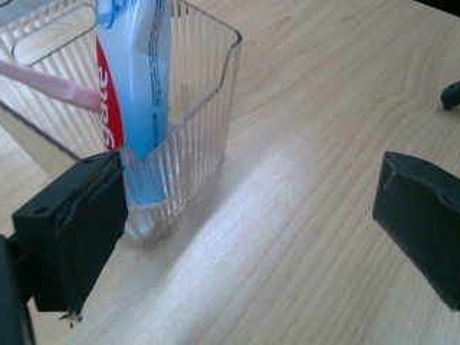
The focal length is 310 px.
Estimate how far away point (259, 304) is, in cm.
19.2
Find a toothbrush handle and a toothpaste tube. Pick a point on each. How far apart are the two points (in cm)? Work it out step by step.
Toothbrush handle: pixel (59, 88), depth ≈ 16.9 cm
Toothpaste tube: pixel (132, 20), depth ≈ 16.2 cm
Difference across the image ≈ 5.4 cm
Depth difference = 16.9 - 16.2 = 0.7 cm
Straight-line distance = √(difference across the image² + depth difference²) = √(5.4² + 0.7²) = 5.4 cm
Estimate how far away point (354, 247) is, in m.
0.216
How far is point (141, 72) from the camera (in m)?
0.172
